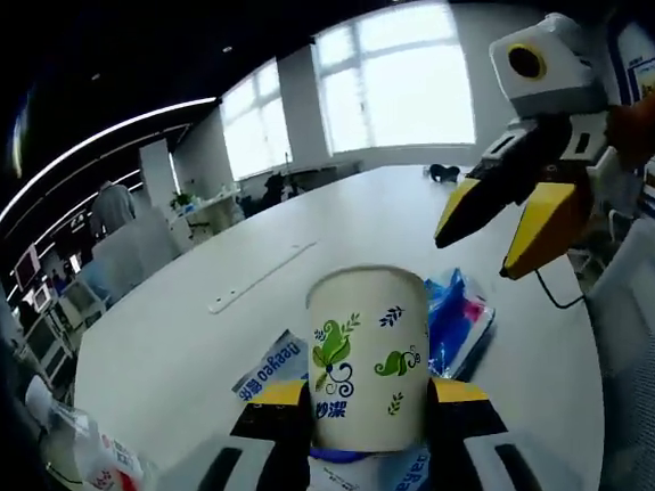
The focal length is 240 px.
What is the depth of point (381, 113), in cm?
211.3
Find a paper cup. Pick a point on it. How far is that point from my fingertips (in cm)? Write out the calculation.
Where the fingertips would meet: pixel (355, 373), depth ≈ 12.4 cm
Paper cup: pixel (368, 310), depth ≈ 10.2 cm
Forward = object depth - fingertip depth = 10.2 - 12.4 = -2.2 cm
Right of the fingertips ≈ 0.6 cm
Down from the fingertips ≈ -3.8 cm
Distance = √(forward² + right² + down²) = √((-2.2)² + 0.6² + (-3.8)²) = 4.4 cm
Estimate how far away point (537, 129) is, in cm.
10.1
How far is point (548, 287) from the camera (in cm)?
29.2
